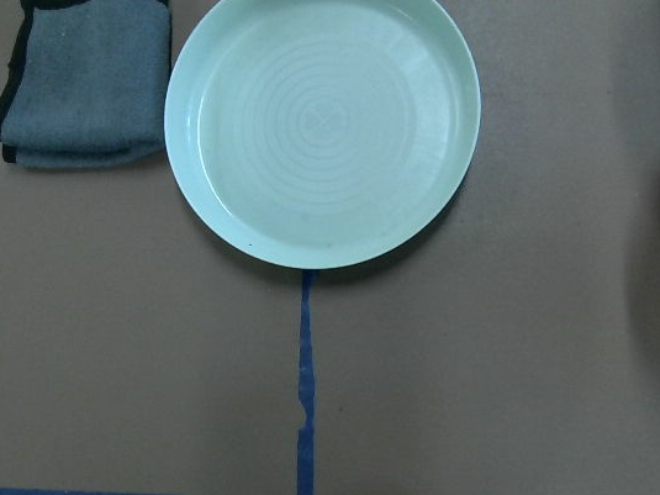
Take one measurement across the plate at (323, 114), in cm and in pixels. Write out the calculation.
Actual span ≈ 18.6 cm
Edges: (165, 132), (478, 132)
Apparent span = 478 - 165 = 313 px
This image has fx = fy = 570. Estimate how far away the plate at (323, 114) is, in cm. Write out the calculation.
Distance from the camera = focal length × actual span / apparent span = 570 × 18.6 / 313 = 33.9 cm
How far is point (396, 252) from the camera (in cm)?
34.0
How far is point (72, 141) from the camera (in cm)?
34.9
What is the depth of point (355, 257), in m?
0.329
